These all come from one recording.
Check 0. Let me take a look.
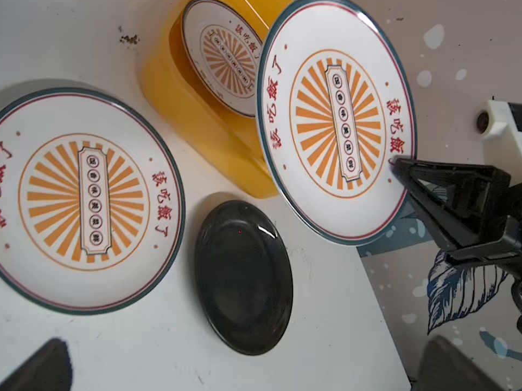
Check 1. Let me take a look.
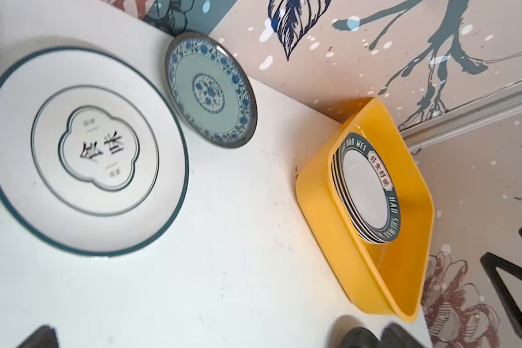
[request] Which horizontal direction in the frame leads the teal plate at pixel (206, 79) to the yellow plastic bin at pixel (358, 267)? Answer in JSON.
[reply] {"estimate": "right"}
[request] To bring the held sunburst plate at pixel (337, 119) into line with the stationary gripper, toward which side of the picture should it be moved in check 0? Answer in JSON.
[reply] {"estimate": "left"}
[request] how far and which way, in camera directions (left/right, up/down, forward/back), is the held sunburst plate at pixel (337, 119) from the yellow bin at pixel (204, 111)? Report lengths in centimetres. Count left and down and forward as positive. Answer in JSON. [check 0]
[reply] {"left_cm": -11.3, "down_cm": 1.3, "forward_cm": -7.4}
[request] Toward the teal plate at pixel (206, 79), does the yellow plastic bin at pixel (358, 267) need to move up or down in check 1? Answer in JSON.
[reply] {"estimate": "up"}
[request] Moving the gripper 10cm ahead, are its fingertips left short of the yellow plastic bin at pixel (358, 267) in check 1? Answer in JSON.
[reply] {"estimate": true}
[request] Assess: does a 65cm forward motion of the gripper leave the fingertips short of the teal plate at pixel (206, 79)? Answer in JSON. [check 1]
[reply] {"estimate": false}
